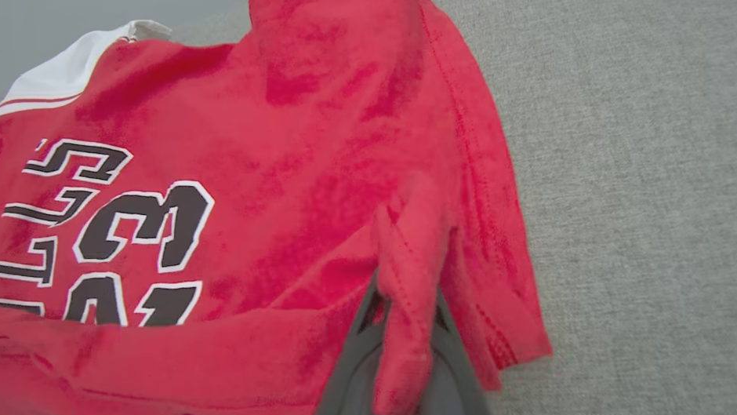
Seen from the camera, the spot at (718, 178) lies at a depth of 12.8cm.
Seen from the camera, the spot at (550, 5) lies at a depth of 20.7cm.
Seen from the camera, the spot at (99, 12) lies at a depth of 64.6cm.
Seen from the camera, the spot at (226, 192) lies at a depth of 18.6cm.
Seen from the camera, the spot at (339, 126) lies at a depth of 17.7cm.
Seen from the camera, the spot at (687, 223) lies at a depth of 12.3cm.
